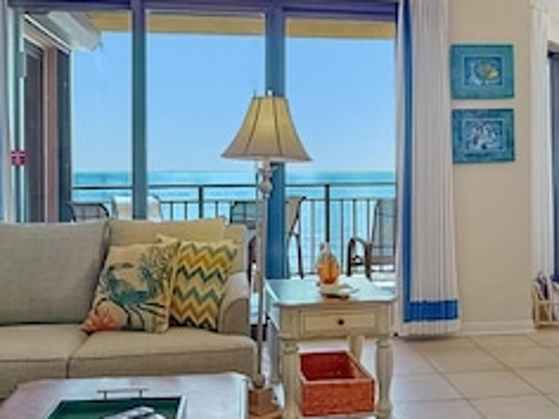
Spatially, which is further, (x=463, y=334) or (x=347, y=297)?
(x=463, y=334)

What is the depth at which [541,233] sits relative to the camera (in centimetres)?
624

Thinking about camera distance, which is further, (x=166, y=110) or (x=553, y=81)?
(x=553, y=81)

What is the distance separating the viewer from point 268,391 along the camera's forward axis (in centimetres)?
387

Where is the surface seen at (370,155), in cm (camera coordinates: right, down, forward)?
(68, -40, 573)

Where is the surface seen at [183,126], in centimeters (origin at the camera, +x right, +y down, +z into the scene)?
(-62, -58, 559)

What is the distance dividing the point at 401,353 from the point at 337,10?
93.0 inches

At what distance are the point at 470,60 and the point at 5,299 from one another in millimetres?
3258

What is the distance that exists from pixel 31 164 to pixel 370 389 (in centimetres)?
310

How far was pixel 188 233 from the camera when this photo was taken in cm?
384

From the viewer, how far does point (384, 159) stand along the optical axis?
5667 millimetres

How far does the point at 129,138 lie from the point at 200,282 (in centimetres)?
223

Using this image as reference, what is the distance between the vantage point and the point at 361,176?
638 centimetres

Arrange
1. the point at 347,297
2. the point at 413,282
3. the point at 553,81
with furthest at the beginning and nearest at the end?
the point at 553,81
the point at 413,282
the point at 347,297

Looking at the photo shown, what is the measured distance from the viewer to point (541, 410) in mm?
3643

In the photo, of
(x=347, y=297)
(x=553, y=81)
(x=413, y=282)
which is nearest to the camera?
(x=347, y=297)

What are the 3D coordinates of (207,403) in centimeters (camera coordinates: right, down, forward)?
(-20, 57, 245)

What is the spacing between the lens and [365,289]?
370 cm

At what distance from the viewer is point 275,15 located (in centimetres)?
541

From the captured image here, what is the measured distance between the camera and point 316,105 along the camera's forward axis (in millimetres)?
5647

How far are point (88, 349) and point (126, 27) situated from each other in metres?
2.83

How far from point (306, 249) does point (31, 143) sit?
93.8 inches

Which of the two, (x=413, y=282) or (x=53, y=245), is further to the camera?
(x=413, y=282)
